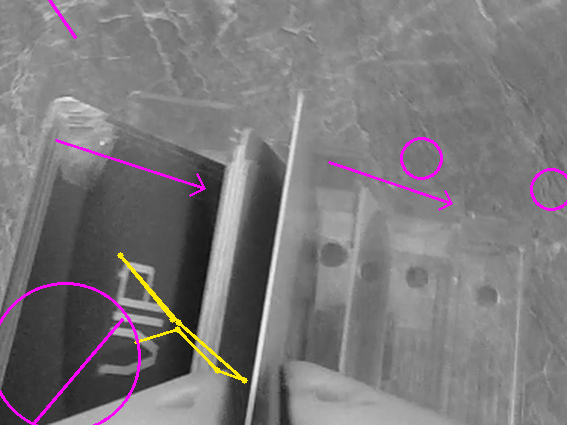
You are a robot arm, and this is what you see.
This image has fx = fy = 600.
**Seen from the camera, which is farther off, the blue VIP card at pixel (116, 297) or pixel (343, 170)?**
Pixel (343, 170) is more distant.

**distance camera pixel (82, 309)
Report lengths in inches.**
That's 4.0 inches.

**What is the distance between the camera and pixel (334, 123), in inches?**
Estimated at 8.5 inches.

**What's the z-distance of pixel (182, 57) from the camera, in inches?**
About 8.9 inches from the camera.

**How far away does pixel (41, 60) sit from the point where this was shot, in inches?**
Close to 9.2 inches.

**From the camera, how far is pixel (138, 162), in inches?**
It's about 4.4 inches away.

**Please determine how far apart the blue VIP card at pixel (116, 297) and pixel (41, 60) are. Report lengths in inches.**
About 6.4 inches.

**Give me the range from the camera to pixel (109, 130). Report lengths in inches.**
That's 4.2 inches.

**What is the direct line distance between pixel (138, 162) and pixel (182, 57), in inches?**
They're about 5.0 inches apart.

